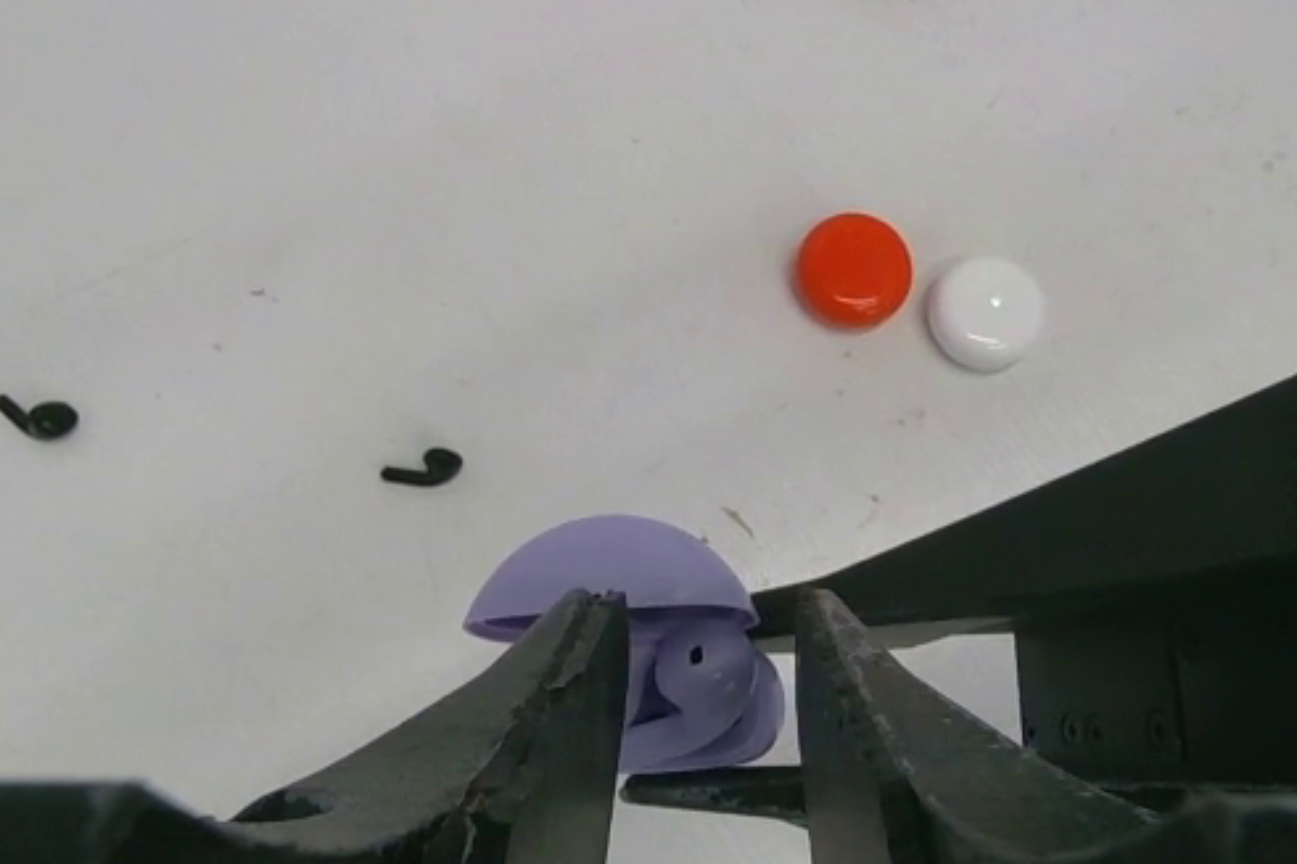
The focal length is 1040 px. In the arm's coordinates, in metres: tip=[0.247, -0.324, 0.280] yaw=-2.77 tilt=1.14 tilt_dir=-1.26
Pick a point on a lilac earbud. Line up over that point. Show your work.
Lilac earbud: at (706, 698)
Where the gripper would land: (696, 621)
Offset right in the image ~ 0.002 m
Offset up in the image ~ -0.011 m
Image right, in the arm's axes = (cos(yaw), sin(yaw)) = (cos(-2.77), sin(-2.77)) = (-0.932, -0.363)
Image up, in the arm's axes = (-sin(yaw), cos(yaw)) = (0.363, -0.932)
Move = offset right * image right + offset up * image up = 0.002 * (-0.932, -0.363) + (-0.011) * (0.363, -0.932) = (-0.006, 0.010) m
New position = tip + move = (0.247, -0.324) + (-0.006, 0.010) = (0.241, -0.314) m
Length of the move = sqrt((-0.006)**2 + 0.010**2) = 0.012 m
Lined up before moving (within 0.02 m)? 0.012 < 0.02, so yes
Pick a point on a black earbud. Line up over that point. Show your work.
Black earbud: at (48, 421)
Where the gripper would land: (696, 621)
Offset right in the image ~ -0.227 m
Offset up in the image ~ 0.103 m
Image right, in the arm's axes = (cos(yaw), sin(yaw)) = (cos(-2.77), sin(-2.77)) = (-0.932, -0.363)
Image up, in the arm's axes = (-sin(yaw), cos(yaw)) = (0.363, -0.932)
Move = offset right * image right + offset up * image up = -0.227 * (-0.932, -0.363) + 0.103 * (0.363, -0.932) = (0.249, -0.014) m
New position = tip + move = (0.247, -0.324) + (0.249, -0.014) = (0.496, -0.338) m
Length of the move = sqrt(0.249**2 + (-0.014)**2) = 0.249 m
Lined up before moving (within 0.02 m)? 0.249 >= 0.02, so no
